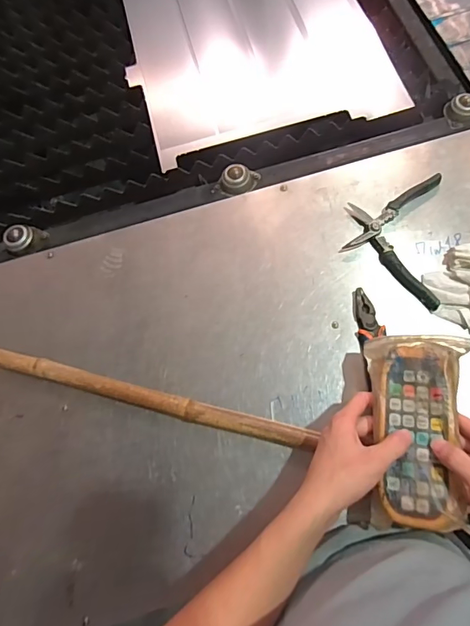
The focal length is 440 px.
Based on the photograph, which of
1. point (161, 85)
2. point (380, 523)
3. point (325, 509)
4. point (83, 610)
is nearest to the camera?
point (325, 509)

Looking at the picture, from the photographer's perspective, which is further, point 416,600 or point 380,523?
point 380,523

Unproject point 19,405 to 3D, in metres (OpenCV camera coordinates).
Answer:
(-0.293, 0.120, 0.667)

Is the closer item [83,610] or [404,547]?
[404,547]

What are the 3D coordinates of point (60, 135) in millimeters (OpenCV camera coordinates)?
(-318, -329, 803)

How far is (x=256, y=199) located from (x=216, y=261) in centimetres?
12.6

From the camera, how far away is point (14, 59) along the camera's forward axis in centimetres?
86.1

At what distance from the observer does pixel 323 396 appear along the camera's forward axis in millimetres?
623

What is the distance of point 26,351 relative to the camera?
69.3cm

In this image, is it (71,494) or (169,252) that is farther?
(169,252)

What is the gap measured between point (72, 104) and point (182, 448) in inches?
25.22

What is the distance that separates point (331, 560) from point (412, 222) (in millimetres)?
466

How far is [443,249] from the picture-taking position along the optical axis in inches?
25.62

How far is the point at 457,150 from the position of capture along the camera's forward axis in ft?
2.26

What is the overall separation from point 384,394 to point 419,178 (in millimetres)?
373

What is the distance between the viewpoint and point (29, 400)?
66.5cm

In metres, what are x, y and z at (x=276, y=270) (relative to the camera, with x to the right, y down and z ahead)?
(0.066, -0.069, 0.678)

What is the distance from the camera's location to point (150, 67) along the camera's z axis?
2.610 ft

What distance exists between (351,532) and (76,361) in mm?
429

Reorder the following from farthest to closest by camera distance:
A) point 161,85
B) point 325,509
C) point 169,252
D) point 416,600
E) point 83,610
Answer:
1. point 161,85
2. point 169,252
3. point 83,610
4. point 325,509
5. point 416,600

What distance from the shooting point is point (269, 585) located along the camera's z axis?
44.3 cm

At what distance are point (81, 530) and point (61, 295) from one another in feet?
1.05

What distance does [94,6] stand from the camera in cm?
85.9
